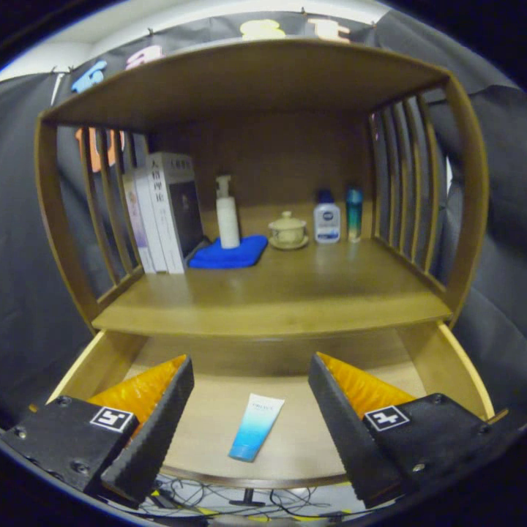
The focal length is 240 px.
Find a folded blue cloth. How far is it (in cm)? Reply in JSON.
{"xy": [228, 252], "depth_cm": 47.2}
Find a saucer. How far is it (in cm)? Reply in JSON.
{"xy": [288, 247], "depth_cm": 49.1}
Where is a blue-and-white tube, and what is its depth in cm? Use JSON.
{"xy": [256, 427], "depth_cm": 23.5}
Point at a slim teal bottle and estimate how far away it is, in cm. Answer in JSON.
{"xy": [354, 212], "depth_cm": 48.7}
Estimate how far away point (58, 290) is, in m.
0.871
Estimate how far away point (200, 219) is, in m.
0.551
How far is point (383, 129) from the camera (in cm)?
34.4
